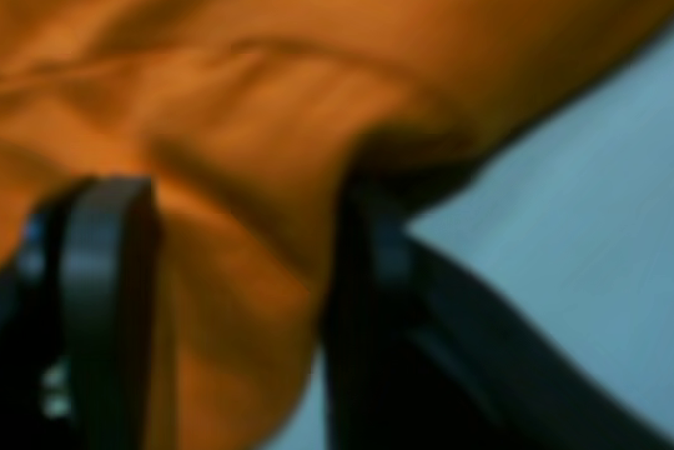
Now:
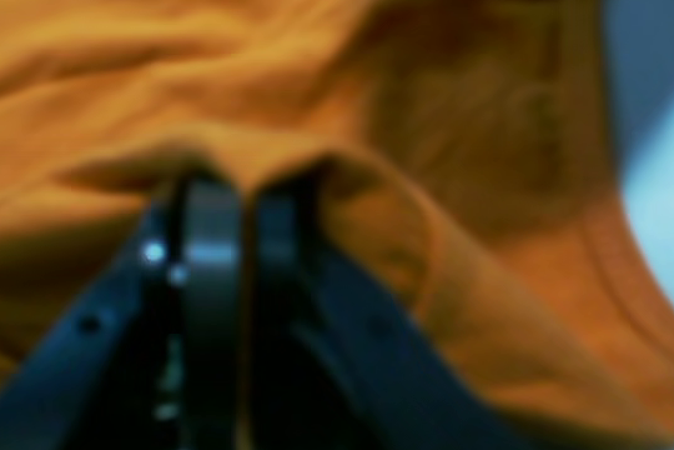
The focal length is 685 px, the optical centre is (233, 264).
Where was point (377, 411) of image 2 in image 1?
on the gripper
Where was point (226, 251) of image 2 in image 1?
moved
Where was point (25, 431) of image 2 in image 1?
on the gripper
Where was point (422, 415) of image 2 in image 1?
on the gripper
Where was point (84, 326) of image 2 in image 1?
on the gripper
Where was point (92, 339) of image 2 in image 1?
on the gripper
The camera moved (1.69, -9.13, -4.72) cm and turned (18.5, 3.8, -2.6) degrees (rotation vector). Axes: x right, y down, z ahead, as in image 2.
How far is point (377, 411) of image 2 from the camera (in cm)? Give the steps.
Match in image 1: it moves with the camera, so can't triangulate
Estimated depth ≈ 6.7 cm
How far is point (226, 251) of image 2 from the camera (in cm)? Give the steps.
Match in image 1: it moved, so can't triangulate
Estimated depth ≈ 9.2 cm
